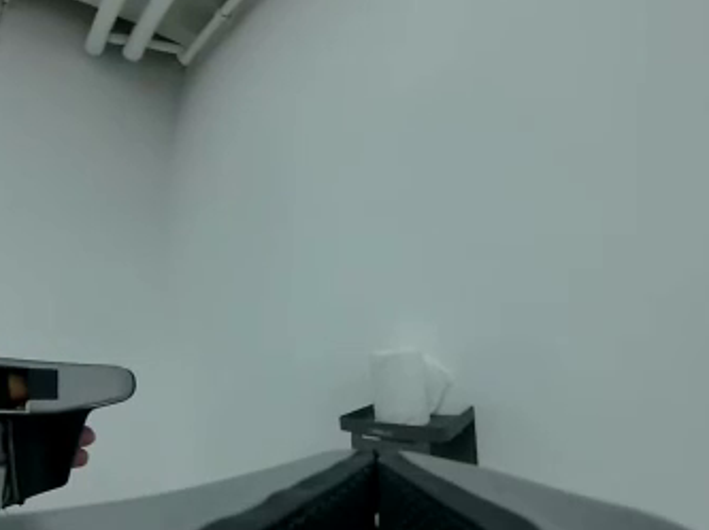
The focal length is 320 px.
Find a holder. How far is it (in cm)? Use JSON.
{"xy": [407, 431], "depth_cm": 40.7}
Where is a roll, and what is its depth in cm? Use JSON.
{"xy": [407, 382], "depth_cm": 44.4}
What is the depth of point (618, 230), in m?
0.348
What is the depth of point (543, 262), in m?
0.404
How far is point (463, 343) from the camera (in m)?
0.467
